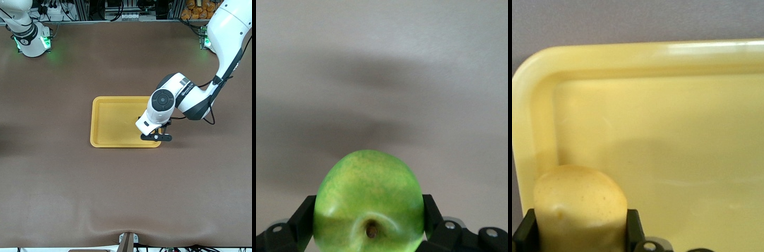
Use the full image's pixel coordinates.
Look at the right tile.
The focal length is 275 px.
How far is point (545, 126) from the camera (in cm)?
19.6
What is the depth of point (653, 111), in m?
0.195
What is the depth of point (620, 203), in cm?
12.8
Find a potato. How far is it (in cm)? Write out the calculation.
Location: (580, 224)
Opposite edges: (539, 231), (625, 231)
Size in pixels = 625 - 539 = 86 px
Physical size ≈ 4.0 cm
Distance from the camera = focal length × physical size / size in pixels = 275 × 4.0 / 86 = 12.8 cm
